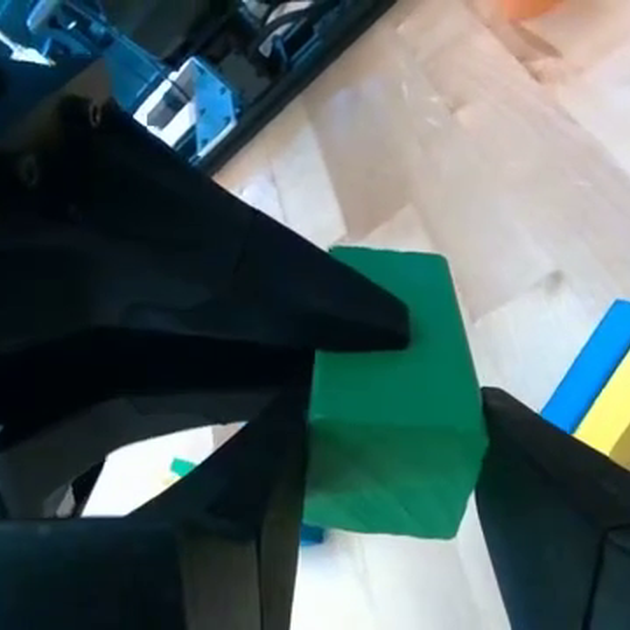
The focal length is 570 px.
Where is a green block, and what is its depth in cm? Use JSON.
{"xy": [398, 429], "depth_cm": 8.9}
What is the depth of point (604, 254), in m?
0.247
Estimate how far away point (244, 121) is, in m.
0.506
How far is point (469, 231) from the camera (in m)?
0.303
